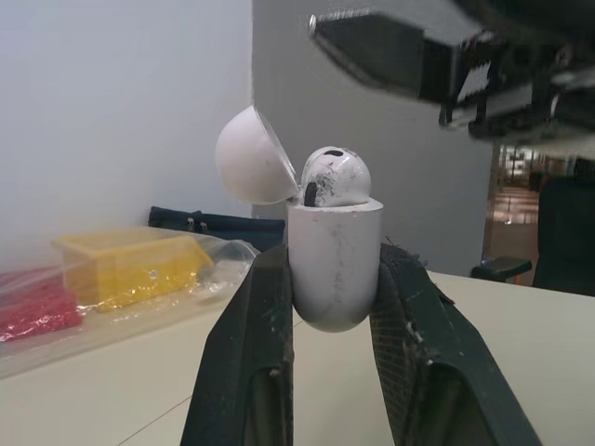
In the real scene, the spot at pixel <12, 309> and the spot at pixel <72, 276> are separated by 78 millimetres, point to point.
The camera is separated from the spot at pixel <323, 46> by 125 millimetres.
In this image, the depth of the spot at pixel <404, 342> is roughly 64 millimetres.
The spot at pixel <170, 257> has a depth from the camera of 474 millimetres.
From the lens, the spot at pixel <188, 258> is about 490 millimetres away.
